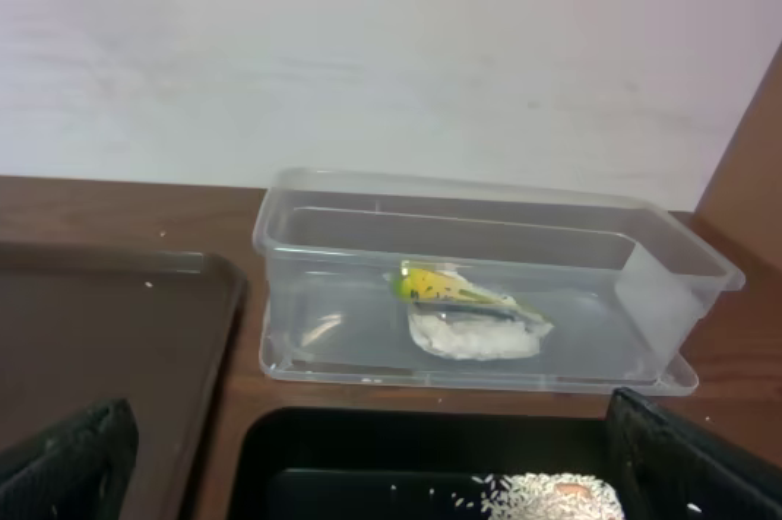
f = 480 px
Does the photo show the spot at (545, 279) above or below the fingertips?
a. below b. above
b.
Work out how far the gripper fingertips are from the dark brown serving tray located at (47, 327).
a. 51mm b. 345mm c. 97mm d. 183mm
b.
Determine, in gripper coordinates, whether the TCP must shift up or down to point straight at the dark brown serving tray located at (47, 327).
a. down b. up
a.
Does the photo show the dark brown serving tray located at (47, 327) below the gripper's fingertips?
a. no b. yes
a.
